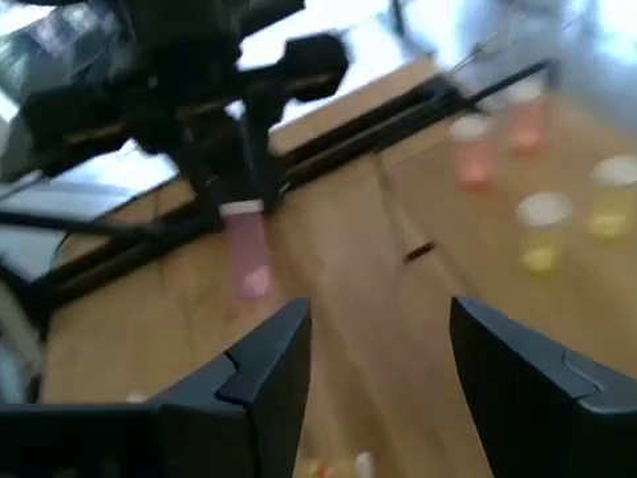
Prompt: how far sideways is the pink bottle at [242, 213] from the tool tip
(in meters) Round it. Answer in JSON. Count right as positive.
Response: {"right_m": -0.07}

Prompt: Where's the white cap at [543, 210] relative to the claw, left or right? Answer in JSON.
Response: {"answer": "right"}

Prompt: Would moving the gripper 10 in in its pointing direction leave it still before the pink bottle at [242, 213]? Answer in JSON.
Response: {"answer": false}

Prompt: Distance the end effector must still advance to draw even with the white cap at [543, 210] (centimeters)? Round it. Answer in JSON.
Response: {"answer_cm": 17}

